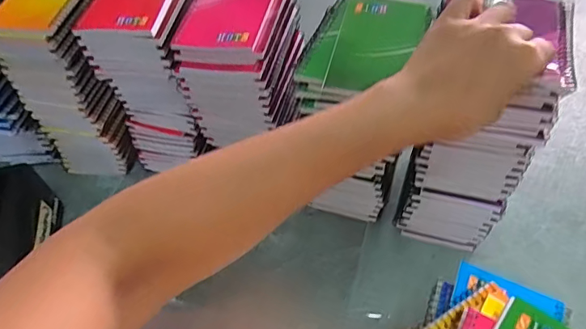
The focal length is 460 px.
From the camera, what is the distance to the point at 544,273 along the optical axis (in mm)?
502

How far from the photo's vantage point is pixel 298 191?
0.917 ft

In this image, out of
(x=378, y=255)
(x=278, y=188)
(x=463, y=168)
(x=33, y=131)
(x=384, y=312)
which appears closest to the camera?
(x=278, y=188)

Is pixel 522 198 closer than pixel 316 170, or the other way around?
pixel 316 170

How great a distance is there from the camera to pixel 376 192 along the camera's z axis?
517 mm

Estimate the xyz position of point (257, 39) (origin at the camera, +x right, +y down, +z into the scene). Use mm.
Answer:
(-33, -117, 439)

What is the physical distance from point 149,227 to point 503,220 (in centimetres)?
44.5

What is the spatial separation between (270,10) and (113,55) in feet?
0.547

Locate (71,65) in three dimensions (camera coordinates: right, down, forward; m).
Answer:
(-0.248, -0.110, 0.524)

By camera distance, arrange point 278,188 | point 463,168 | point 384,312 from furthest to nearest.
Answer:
1. point 384,312
2. point 463,168
3. point 278,188

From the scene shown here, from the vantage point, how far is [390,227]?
0.554 m

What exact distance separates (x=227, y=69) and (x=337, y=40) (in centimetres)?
10.9

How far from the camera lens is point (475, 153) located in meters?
0.418

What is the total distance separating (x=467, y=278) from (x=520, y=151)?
0.407 ft

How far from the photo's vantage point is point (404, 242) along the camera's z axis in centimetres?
53.9

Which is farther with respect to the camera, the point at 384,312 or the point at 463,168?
the point at 384,312

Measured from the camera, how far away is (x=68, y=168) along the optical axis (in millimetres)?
664

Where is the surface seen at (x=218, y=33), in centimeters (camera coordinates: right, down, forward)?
(-7.0, -12.4, 44.5)

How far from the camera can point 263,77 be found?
0.443 m

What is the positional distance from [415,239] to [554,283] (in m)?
0.152

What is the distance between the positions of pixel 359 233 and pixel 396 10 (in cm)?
25.5

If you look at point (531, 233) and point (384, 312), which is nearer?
point (384, 312)

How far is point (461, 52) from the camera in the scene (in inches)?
11.21
